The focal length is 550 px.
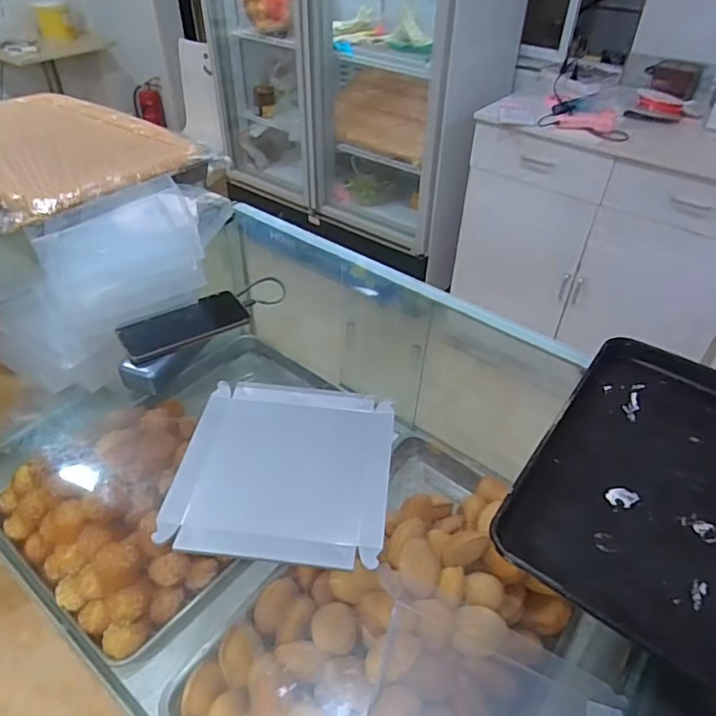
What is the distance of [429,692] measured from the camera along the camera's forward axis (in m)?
0.68

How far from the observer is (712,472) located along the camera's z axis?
1.995 feet

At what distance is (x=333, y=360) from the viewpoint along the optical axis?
246.5 cm

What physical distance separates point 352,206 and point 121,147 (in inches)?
51.35

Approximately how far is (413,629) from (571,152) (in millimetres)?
1447

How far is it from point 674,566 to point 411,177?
1.86 m

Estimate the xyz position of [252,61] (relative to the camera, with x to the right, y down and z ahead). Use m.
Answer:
(-0.465, -1.306, 2.408)

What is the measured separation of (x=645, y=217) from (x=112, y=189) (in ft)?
4.65

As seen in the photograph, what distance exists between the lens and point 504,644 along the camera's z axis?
735 millimetres

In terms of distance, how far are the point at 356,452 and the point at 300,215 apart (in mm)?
2073

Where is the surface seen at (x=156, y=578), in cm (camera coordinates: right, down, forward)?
(-28.5, 31.2, 77.2)

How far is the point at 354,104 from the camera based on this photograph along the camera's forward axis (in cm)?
210.8

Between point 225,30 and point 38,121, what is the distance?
1.36m

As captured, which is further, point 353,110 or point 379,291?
point 379,291

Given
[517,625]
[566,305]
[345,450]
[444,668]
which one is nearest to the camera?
[345,450]

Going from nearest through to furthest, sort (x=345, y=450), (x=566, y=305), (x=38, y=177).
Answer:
(x=345, y=450), (x=38, y=177), (x=566, y=305)

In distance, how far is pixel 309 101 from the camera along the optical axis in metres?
2.13

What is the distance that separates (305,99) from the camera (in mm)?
2129

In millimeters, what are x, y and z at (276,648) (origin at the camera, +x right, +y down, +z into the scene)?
(-111, 392, 737)

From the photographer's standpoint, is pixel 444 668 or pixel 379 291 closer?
pixel 444 668

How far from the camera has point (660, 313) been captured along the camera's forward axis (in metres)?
1.68

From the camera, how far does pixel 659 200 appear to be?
154.2 cm

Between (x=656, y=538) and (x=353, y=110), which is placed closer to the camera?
(x=656, y=538)
